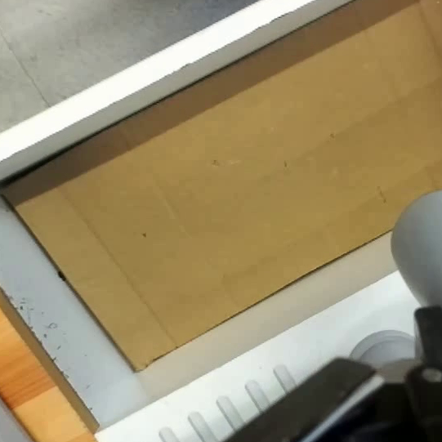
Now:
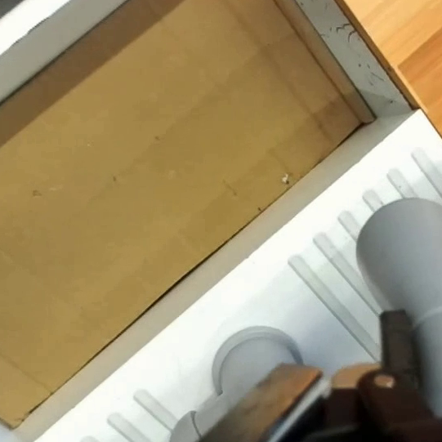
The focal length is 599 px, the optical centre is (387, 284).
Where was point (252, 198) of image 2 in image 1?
[399, 208]
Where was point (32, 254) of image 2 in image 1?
[196, 216]
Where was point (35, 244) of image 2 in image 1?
[201, 208]
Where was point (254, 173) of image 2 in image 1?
[407, 185]
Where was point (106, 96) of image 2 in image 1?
[298, 89]
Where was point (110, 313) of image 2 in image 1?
[247, 285]
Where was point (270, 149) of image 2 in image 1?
[427, 166]
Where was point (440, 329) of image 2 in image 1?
moved
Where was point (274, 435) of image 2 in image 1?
on the gripper
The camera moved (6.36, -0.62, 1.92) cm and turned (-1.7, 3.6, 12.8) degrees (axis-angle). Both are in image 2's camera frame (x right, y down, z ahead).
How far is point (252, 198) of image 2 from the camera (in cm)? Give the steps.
In image 1: (399, 208)
Lens distortion: small
Without the rotation = (399, 208) rotated by (1.7, -3.6, -12.8) degrees = (342, 193)
Parallax in x = 342 - 252 = 90 px
Pixels from centre = 342 - 387 = -45 px
Depth = (focal length * move right - pixels from centre * move ahead) / parallax = (599 * 6.36 - (-45) * 1.92) / 90 = (3809.64 - (-86.4)) / 90 = 3896.04 / 90 = 43.3 cm
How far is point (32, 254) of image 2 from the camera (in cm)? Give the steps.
In image 1: (196, 216)
Lens distortion: small
Without the rotation = (196, 216) rotated by (1.7, -3.6, -12.8) degrees = (141, 246)
Parallax in x = 141 - 32 = 109 px
Pixels from centre = 141 - 387 = -246 px
Depth = (focal length * move right - pixels from centre * move ahead) / parallax = (599 * 6.36 - (-246) * 1.92) / 109 = (3809.64 - (-472.32)) / 109 = 4281.96 / 109 = 39.3 cm
